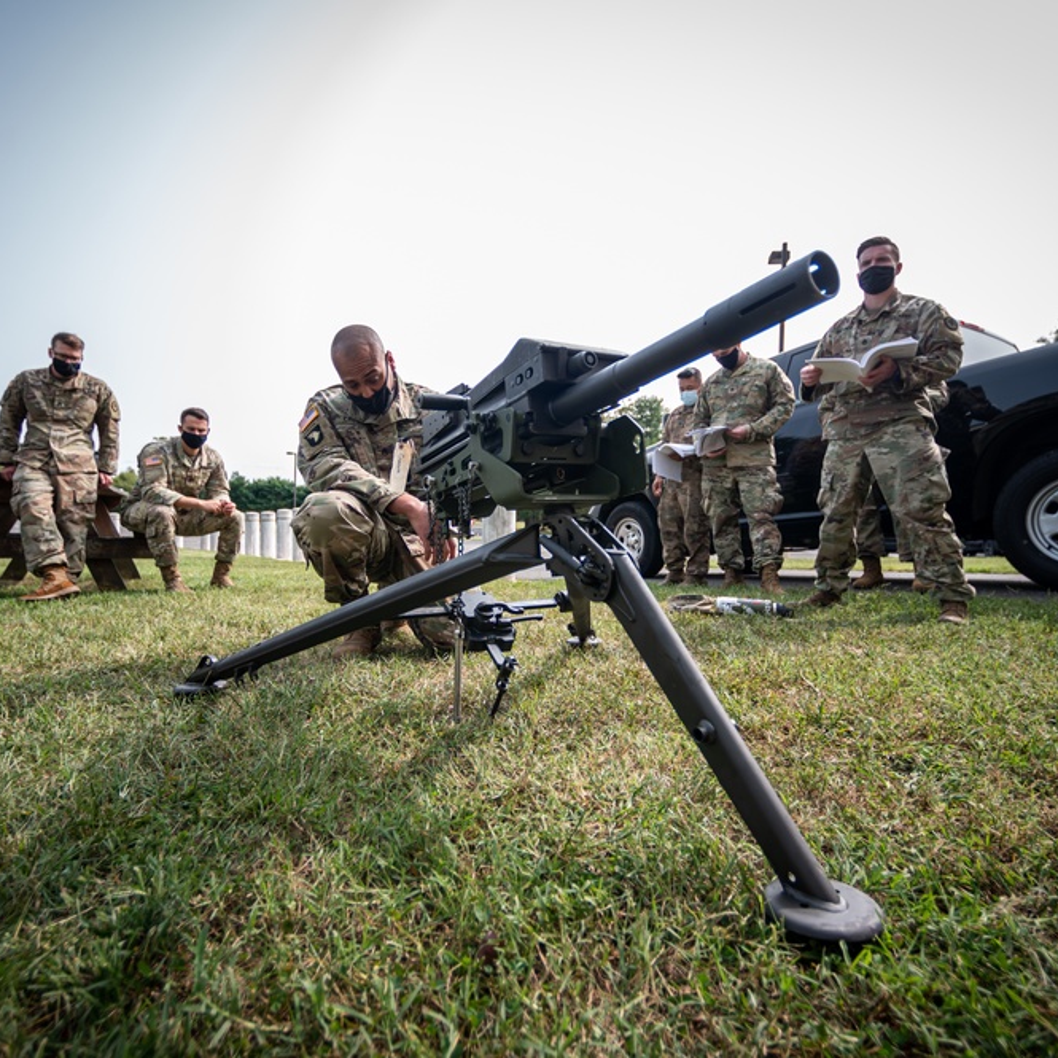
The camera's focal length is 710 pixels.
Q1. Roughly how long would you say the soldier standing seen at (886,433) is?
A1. Approximately 1.93 meters.

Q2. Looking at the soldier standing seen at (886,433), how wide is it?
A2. Approximately 0.54 meters.

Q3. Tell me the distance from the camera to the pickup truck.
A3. Approximately 3.99 meters.

